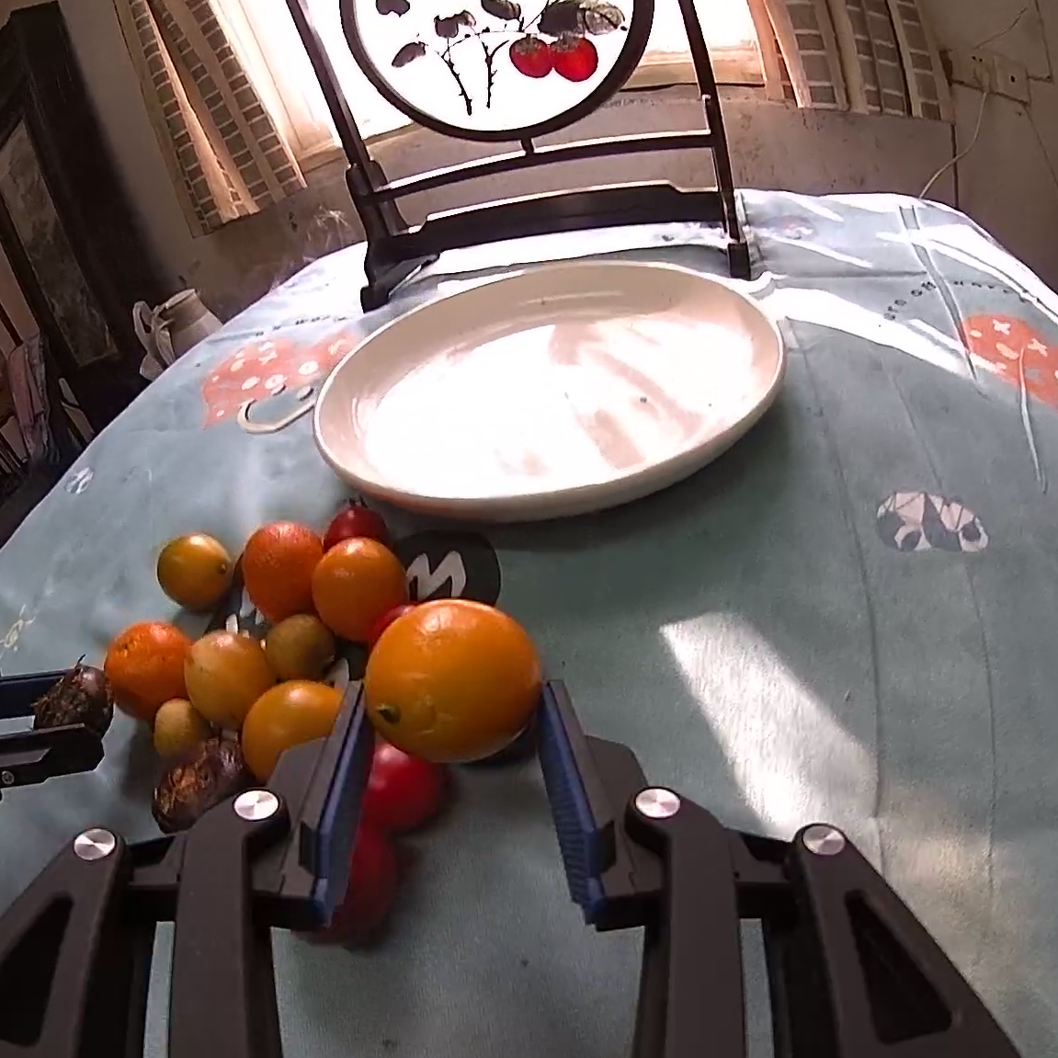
the empty white plate at (651, 272) z-depth (inches): 13
distance camera to the orange at (454, 680) (inches): 4
estimated depth of the light blue printed cloth at (880, 690) (inches): 5
